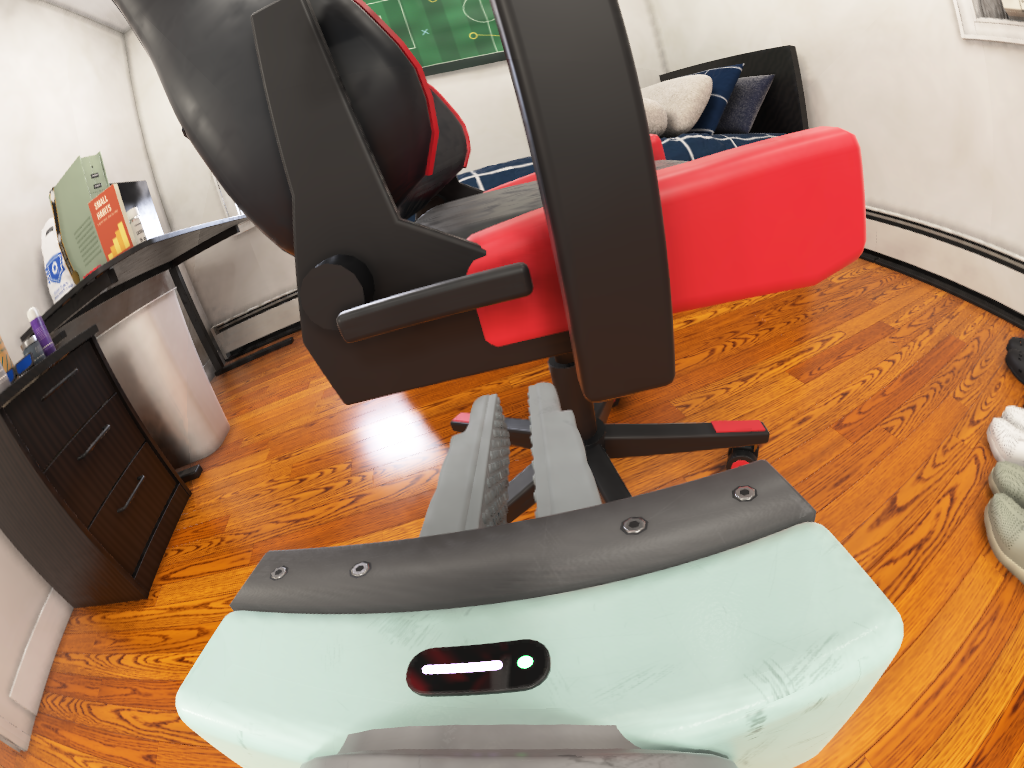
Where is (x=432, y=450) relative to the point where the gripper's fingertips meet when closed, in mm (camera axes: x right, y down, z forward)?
(-193, 146, 783)

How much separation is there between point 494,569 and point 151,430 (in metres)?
1.660

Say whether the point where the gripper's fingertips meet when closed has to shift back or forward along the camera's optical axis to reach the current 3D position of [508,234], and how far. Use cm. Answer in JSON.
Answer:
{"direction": "forward", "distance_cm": 6.3}

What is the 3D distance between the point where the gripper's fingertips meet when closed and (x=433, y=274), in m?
0.121

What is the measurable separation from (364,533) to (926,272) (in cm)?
217.8

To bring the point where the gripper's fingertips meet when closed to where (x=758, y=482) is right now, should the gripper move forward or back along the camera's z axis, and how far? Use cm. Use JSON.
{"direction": "back", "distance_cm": 12.1}

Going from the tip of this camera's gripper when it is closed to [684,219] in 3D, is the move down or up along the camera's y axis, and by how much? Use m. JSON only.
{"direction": "up", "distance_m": 0.120}

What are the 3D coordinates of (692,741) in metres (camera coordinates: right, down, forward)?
(0.019, 0.038, 0.029)

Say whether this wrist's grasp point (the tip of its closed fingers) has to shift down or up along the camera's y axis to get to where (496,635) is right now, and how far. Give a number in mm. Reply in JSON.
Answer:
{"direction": "down", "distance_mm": 21}

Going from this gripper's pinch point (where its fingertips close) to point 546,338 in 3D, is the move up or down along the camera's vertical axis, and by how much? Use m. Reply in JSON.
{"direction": "up", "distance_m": 0.044}

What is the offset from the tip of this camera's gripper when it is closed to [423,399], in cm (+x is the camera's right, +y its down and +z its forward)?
(-26.1, 3.2, 100.3)

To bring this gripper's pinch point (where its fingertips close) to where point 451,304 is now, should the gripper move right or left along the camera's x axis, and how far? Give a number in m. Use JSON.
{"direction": "left", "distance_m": 0.037}

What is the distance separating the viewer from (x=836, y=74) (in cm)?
103.9

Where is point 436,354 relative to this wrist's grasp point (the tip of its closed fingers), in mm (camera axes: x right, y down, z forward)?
(-55, -34, 98)

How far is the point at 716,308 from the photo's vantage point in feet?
4.086

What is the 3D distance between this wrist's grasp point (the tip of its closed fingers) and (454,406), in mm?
944

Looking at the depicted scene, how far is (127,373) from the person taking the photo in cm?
96.6

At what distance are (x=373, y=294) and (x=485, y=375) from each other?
965 millimetres

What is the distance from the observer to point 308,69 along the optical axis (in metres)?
0.179

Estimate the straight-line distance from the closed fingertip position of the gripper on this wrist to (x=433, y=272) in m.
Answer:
0.121
